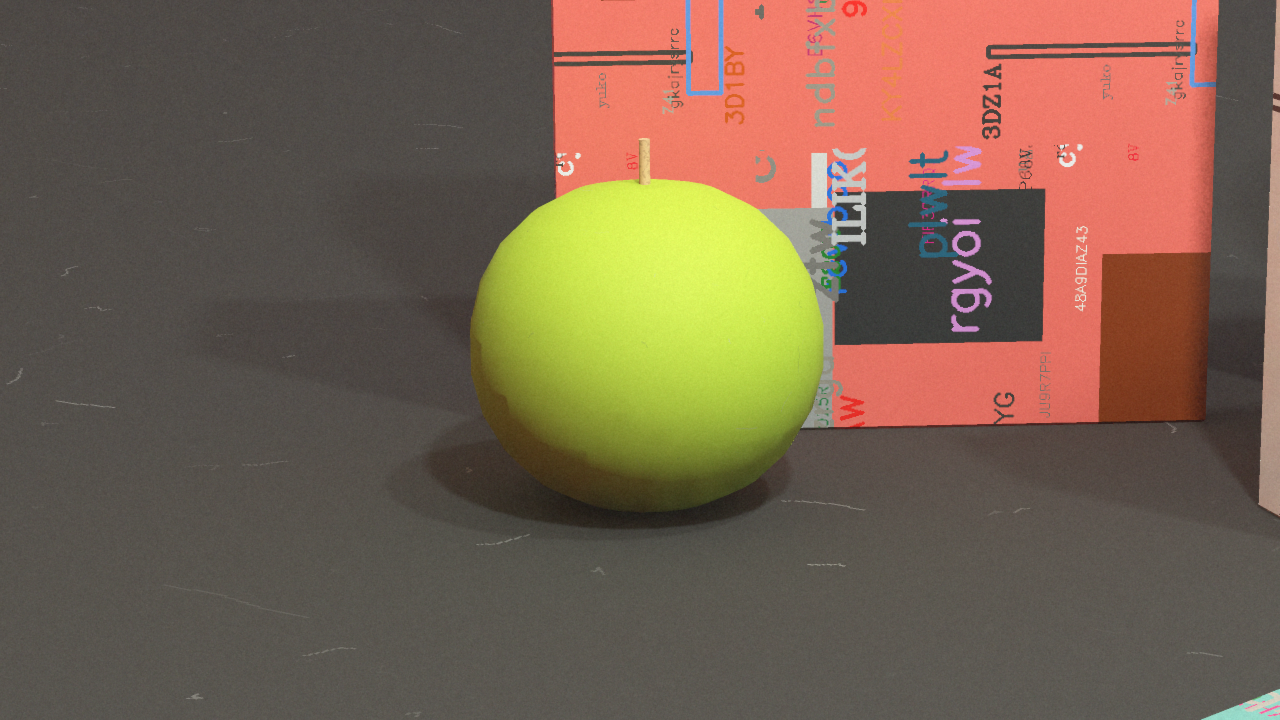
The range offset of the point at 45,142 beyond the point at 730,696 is 57.5 cm.
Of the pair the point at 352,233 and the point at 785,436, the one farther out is the point at 352,233.
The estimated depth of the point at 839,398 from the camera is 83.7 cm.
